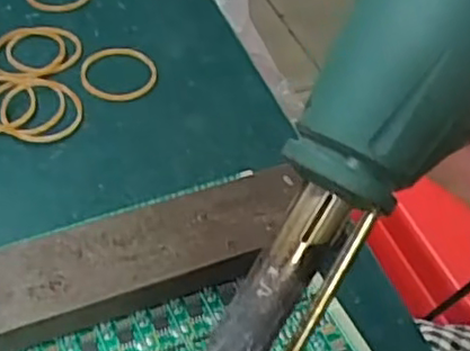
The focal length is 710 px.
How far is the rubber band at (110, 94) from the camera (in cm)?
30.5
